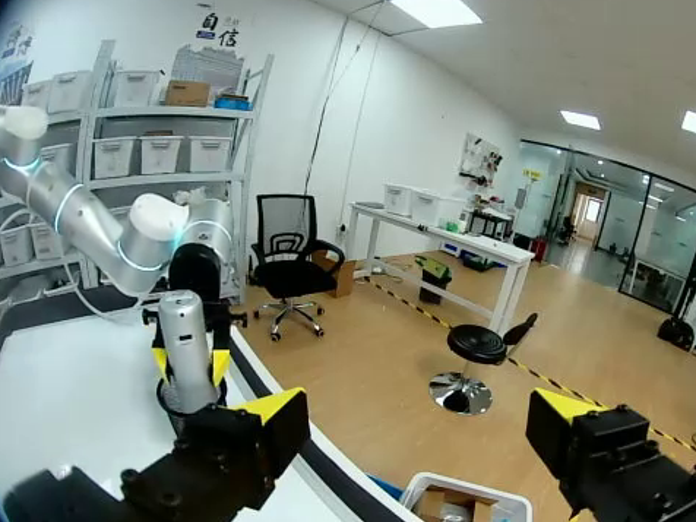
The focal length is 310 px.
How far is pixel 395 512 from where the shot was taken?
262 mm

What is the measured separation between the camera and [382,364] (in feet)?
5.976

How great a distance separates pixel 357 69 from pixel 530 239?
4041 millimetres

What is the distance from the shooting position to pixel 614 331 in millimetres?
2429

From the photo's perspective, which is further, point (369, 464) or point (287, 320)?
point (287, 320)

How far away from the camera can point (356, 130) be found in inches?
120.68

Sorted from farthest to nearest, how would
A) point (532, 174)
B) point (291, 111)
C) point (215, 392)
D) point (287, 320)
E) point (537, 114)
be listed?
point (532, 174)
point (537, 114)
point (291, 111)
point (287, 320)
point (215, 392)

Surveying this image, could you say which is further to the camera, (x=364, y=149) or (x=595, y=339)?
(x=364, y=149)

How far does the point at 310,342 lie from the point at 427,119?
3.129 metres

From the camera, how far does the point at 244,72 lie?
2035 mm

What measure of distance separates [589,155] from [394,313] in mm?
5292

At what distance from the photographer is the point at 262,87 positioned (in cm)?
176.7

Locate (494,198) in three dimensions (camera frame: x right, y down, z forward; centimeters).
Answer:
(261.1, -118.8, 504.9)

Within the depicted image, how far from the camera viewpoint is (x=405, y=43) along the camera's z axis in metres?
3.001

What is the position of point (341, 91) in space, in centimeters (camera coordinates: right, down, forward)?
(-14.1, -171.0, 279.4)

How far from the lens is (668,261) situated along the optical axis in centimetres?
328.0

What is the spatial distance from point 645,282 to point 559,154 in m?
3.041

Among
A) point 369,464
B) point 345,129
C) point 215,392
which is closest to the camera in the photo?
point 215,392

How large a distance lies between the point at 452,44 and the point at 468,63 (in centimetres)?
54.6

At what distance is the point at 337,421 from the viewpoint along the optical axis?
1351 millimetres

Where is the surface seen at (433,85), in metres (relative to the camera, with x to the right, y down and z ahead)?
(0.998, -2.329, 3.465)

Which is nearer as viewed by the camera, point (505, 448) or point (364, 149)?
point (505, 448)

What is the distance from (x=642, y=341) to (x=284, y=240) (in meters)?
3.858
